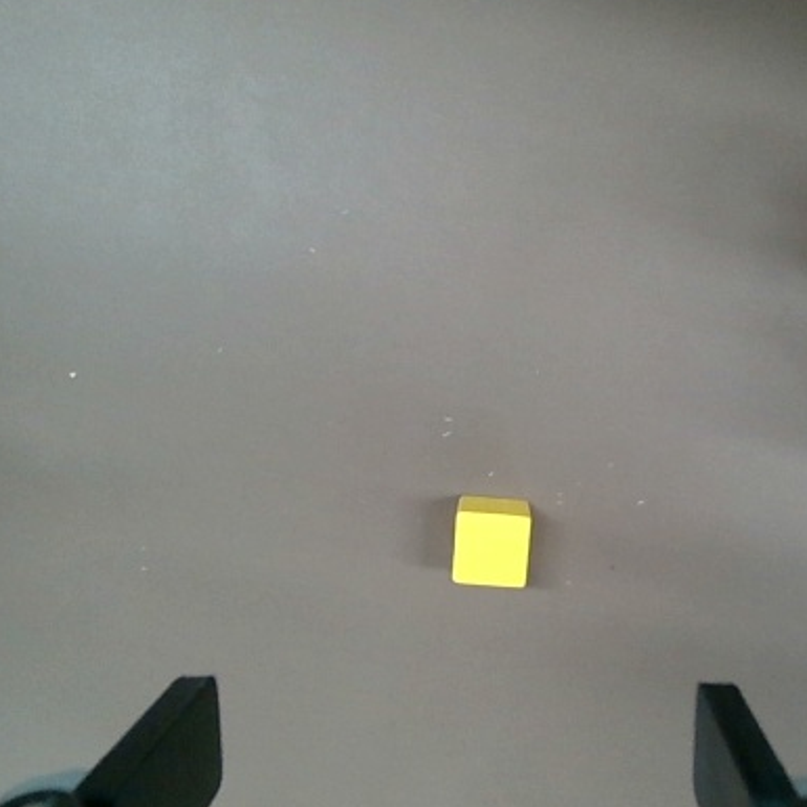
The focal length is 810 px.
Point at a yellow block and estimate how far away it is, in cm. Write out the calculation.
Pixel: (493, 535)
Endpoints: (489, 586), (495, 500)
Size in pixels = √((495 − 489)² + (586 − 500)²) = 86 px
Actual size ≈ 5.8 cm
Distance from the camera = focal length × actual size ÷ size in pixels = 810 × 5.8 ÷ 86 = 54.6 cm
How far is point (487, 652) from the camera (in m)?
0.602
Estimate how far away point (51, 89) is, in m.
0.546
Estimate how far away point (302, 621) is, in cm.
59.6
